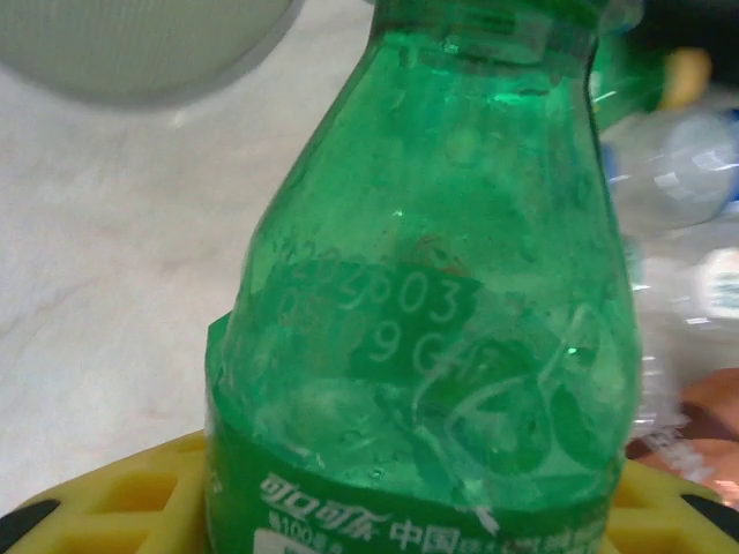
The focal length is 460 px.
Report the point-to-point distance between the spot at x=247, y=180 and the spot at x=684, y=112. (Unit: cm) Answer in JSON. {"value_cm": 23}
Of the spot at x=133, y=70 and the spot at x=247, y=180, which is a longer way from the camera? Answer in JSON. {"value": "spot at x=247, y=180"}
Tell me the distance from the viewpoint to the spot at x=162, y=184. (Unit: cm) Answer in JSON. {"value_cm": 25}
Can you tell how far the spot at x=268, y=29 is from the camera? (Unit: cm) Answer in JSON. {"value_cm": 24}
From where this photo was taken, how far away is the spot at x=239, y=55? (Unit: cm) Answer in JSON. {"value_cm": 24}
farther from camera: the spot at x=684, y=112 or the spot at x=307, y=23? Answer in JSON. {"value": "spot at x=307, y=23"}
